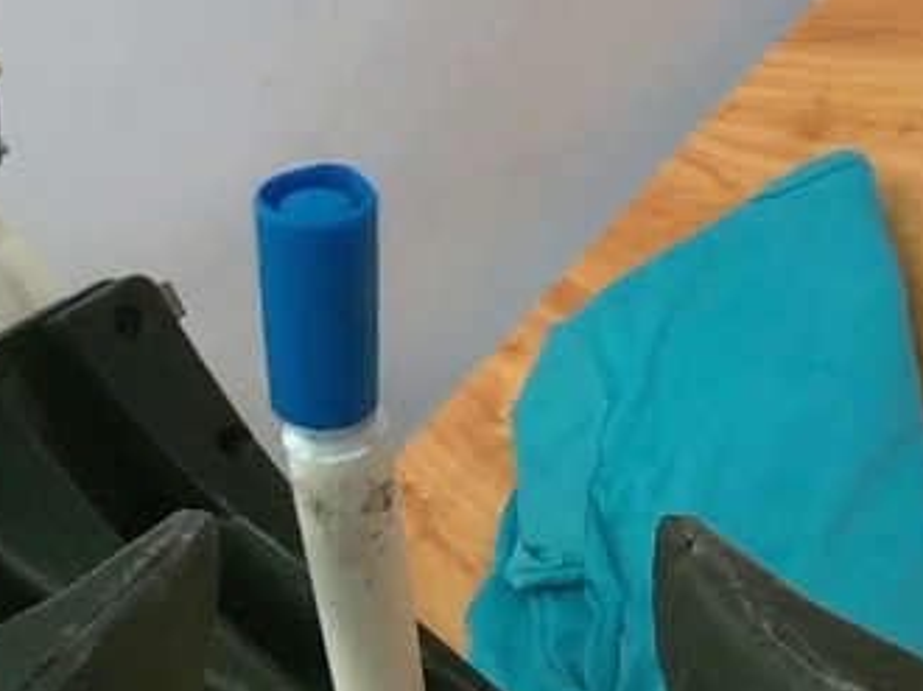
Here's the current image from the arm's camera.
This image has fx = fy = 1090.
Q1. So which is further, the teal cloth or the blue cap?
A1. Between the teal cloth and the blue cap, the object deeper in the scene is the teal cloth.

